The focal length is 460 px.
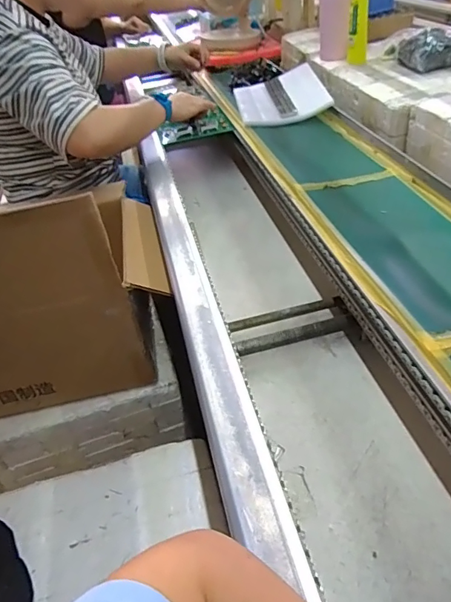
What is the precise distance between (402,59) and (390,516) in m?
0.98

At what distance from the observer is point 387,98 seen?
0.91 meters

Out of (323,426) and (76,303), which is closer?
(323,426)

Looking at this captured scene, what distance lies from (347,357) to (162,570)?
0.43 meters

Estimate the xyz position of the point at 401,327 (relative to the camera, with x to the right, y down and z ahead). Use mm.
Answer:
(189, 29, 491)

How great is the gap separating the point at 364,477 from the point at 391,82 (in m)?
0.85

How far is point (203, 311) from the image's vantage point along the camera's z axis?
555 millimetres

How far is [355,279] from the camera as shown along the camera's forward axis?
1.878 feet

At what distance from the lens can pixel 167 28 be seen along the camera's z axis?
7.166 feet

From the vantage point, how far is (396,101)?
0.89 metres

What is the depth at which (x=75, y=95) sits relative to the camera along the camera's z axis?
0.86 m

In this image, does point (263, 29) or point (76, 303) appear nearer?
point (76, 303)

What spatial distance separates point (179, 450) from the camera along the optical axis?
0.69 metres

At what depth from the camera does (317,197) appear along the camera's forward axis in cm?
73.5

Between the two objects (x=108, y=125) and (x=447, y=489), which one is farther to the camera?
(x=108, y=125)

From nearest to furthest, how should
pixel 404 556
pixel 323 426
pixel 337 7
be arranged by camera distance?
pixel 404 556
pixel 323 426
pixel 337 7

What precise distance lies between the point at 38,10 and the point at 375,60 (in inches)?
31.40

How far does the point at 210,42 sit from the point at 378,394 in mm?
1420

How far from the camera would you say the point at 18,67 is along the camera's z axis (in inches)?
34.36

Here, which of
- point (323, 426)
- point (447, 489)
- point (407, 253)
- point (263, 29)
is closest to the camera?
point (447, 489)

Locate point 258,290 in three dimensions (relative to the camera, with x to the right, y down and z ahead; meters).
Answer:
(0.055, -0.018, 0.758)

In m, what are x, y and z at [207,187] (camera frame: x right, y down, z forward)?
(-0.043, -0.267, 1.079)

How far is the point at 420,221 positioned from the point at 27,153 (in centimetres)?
85.5
